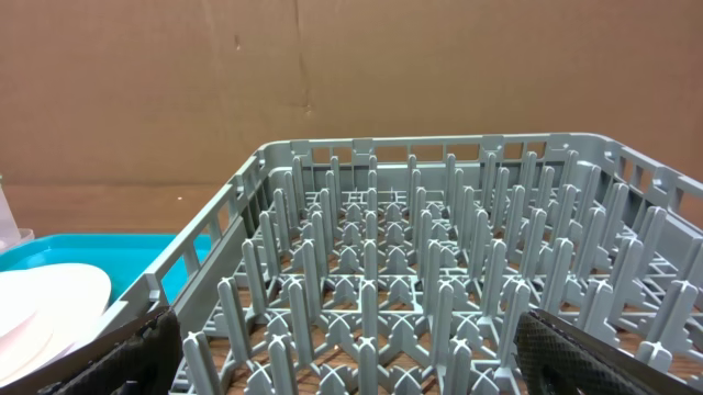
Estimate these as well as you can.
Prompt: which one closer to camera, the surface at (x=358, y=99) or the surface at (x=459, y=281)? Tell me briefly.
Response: Closer: the surface at (x=459, y=281)

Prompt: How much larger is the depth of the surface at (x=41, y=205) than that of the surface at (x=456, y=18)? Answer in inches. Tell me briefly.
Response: About 4.7 inches.

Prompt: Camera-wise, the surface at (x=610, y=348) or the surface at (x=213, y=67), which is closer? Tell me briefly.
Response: The closer one is the surface at (x=610, y=348).

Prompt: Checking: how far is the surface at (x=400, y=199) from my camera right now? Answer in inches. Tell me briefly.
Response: Approximately 20.9 inches.

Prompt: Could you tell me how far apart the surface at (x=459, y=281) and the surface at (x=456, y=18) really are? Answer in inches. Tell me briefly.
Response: Approximately 15.0 inches.

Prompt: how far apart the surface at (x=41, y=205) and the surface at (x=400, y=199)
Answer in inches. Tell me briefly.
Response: That's roughly 24.9 inches.

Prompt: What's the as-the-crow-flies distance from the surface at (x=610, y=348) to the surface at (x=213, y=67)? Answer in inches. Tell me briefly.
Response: Just about 24.6 inches.

